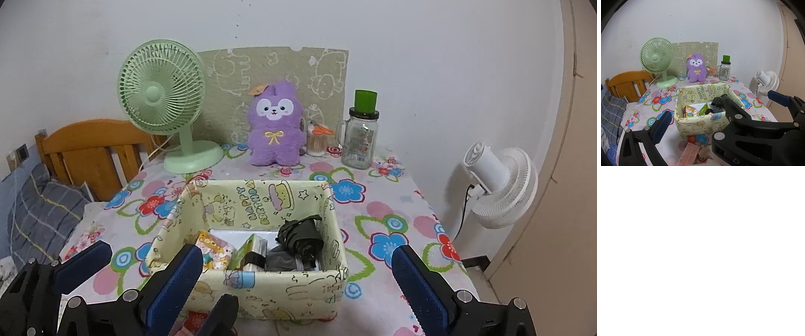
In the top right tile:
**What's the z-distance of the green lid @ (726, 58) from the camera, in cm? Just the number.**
49.9

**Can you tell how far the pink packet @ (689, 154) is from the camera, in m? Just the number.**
0.155

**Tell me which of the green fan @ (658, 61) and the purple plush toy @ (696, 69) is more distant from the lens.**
purple plush toy

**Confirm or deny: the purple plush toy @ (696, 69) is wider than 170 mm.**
no

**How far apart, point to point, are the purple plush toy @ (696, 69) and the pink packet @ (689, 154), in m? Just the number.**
0.479

